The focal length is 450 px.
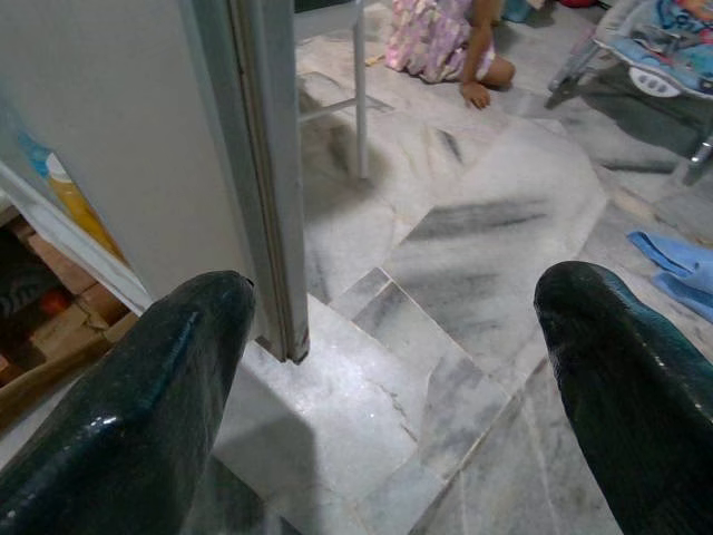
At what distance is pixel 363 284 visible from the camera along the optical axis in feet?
2.949

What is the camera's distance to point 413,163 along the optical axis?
1.084 meters

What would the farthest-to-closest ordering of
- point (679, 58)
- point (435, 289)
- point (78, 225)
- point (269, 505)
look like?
point (679, 58), point (435, 289), point (269, 505), point (78, 225)

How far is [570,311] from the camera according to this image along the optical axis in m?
0.088

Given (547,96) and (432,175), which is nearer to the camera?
(432,175)

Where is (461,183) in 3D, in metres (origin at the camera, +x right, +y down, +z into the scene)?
(0.249, -0.188, 1.063)

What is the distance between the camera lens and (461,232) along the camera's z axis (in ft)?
3.237

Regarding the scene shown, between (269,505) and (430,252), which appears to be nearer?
(269,505)

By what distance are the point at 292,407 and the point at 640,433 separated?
743mm

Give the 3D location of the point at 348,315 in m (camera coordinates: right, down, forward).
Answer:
(-0.015, 0.100, 0.861)

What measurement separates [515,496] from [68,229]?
0.756 metres

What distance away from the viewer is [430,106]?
1.201 meters

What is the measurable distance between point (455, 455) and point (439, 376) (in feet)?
0.440

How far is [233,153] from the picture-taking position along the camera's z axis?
0.360 metres

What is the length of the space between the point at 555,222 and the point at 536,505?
0.593 meters

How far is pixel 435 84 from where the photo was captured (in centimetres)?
125.4

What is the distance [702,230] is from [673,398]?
4.154 feet

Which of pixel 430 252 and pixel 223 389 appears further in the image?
pixel 430 252

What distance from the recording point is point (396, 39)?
1.234m

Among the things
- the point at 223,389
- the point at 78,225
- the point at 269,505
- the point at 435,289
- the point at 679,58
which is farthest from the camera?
the point at 679,58

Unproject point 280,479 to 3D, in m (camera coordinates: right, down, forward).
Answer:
(-0.118, 0.337, 0.702)

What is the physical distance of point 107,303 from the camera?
723 mm

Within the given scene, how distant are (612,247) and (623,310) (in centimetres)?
106.6
